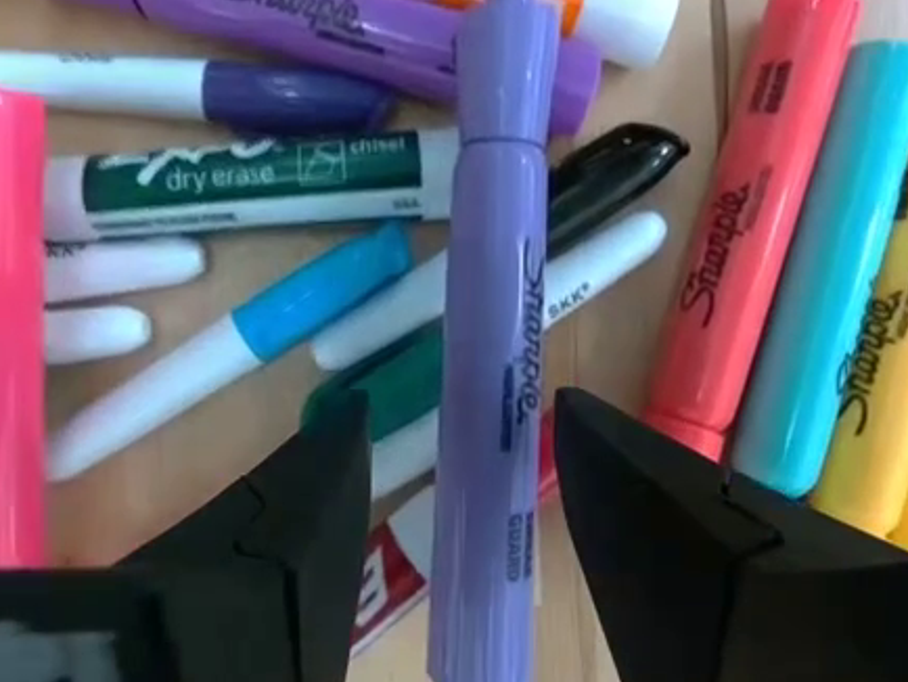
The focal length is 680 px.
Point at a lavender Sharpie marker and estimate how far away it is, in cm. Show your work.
Pixel: (480, 651)
Edge pixels: (446, 336), (540, 340)
Size in pixels = √((540 − 446)² + (340 − 336)²) = 94 px
True size ≈ 1.5 cm
Distance = focal length × true size ÷ size in pixels = 680 × 1.5 ÷ 94 = 10.9 cm
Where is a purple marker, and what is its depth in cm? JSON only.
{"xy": [358, 30], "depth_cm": 13.1}
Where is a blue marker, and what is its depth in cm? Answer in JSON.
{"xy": [785, 421], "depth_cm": 13.3}
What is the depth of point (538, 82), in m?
0.113
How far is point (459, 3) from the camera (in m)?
0.135
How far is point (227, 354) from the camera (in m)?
0.134
